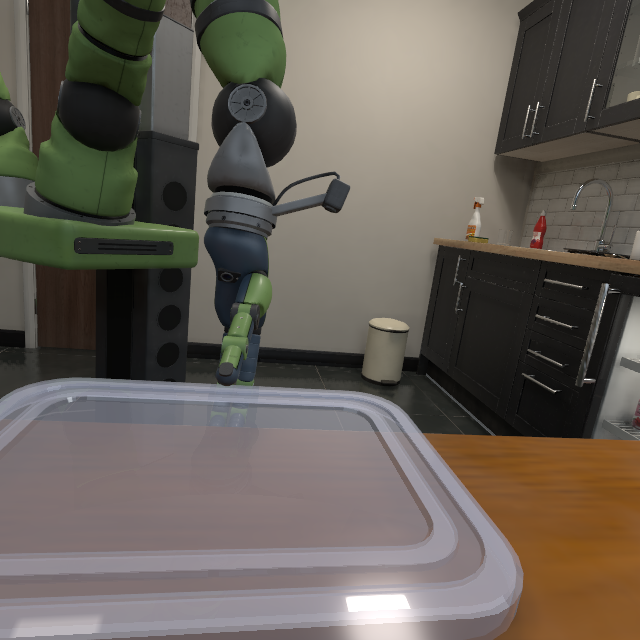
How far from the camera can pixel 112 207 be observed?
71.8 centimetres

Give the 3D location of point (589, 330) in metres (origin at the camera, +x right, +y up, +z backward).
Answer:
(0.861, -0.034, -1.346)

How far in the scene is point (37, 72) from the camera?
85.56 inches

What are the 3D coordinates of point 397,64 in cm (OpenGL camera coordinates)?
(44.8, 147.6, -243.6)

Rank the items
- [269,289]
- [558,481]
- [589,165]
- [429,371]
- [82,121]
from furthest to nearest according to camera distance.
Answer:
[429,371], [589,165], [82,121], [269,289], [558,481]

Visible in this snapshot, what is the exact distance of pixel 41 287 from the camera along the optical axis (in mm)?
2417

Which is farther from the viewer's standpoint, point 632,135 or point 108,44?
point 632,135

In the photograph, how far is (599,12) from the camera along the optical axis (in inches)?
73.68

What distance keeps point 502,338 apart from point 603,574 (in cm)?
189.7

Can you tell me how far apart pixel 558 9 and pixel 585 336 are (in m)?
1.76

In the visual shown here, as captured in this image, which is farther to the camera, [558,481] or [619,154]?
[619,154]

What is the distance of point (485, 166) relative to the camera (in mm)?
2658

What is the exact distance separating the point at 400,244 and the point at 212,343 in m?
1.35

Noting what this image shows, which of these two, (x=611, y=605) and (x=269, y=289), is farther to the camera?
(x=269, y=289)

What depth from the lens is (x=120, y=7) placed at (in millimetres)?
543

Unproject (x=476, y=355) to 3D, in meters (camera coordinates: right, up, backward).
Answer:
(0.805, -0.183, -2.168)

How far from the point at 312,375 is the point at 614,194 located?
1.86m

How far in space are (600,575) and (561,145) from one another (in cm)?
249.8

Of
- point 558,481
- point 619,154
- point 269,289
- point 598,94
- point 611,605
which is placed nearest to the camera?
point 611,605

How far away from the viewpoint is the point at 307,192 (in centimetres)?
252.4

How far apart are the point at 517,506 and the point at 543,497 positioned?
2.6 cm

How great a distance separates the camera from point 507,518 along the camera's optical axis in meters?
0.24

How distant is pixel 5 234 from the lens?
703mm
